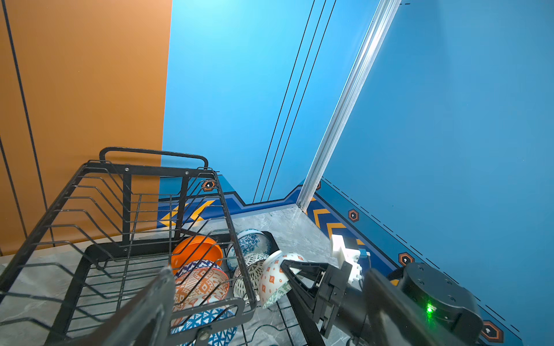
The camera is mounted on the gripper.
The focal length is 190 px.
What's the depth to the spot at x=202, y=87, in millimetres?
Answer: About 453 millimetres.
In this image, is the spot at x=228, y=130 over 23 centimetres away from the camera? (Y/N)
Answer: Y.
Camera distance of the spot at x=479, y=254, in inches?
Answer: About 18.7 inches.
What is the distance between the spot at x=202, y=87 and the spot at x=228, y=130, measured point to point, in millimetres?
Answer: About 126 millimetres.
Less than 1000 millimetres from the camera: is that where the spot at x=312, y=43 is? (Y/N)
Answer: Y.
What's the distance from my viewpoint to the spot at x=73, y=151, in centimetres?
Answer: About 38.0 centimetres.
